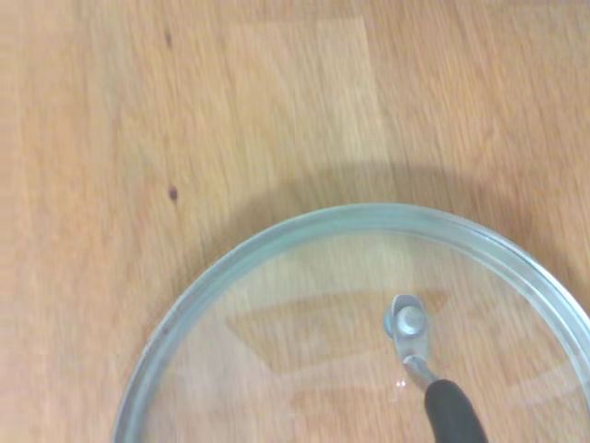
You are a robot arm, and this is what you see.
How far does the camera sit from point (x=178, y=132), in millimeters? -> 205
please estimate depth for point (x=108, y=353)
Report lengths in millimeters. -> 188
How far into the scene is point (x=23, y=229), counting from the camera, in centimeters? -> 19.1
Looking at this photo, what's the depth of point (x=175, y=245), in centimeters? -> 19.8
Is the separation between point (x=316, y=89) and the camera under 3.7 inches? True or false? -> False.
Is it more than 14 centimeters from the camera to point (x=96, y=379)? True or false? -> True.
